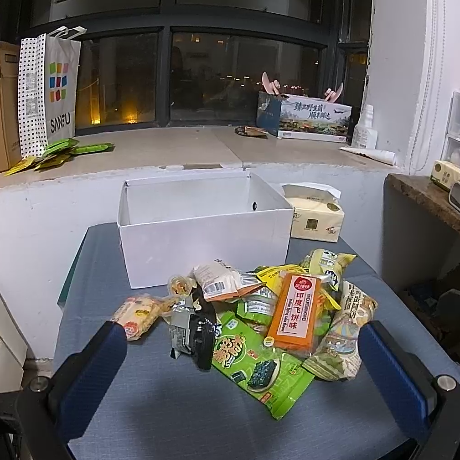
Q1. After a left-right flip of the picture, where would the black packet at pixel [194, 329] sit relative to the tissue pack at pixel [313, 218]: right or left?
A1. right

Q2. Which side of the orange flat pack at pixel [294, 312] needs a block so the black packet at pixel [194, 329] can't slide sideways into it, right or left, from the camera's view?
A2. left

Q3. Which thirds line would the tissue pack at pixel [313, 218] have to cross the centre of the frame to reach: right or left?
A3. left

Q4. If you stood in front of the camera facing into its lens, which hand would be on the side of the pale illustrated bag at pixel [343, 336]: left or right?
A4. left

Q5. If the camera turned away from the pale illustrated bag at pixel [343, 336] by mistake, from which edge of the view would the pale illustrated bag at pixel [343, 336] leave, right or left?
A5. right

